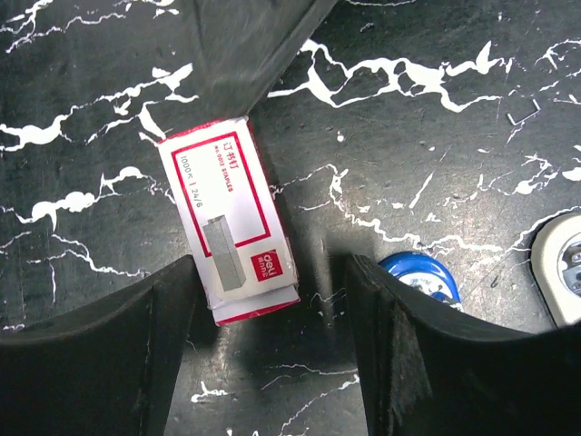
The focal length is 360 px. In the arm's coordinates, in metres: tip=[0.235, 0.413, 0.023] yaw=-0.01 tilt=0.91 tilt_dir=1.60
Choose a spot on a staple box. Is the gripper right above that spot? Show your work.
Staple box: at (228, 228)
Going straight down, the gripper lands at: (271, 261)
Gap right in the image ≈ -0.016 m
Gap up in the image ≈ 0.013 m
Image right, in the arm's axes = (cos(yaw), sin(yaw)) = (cos(-0.01), sin(-0.01)) = (1.000, -0.010)
Image up, in the arm's axes = (-sin(yaw), cos(yaw)) = (0.010, 1.000)
Move = gap right · image right + gap up · image up = -0.016 · (1.000, -0.010) + 0.013 · (0.010, 1.000) = (-0.016, 0.013) m
New position = tip + move = (0.235, 0.413) + (-0.016, 0.013) = (0.219, 0.426) m
Distance to move = √((-0.016)² + 0.013²) = 0.021 m
Lined up (within 0.02 m)? 0.021 ≥ 0.02, so no
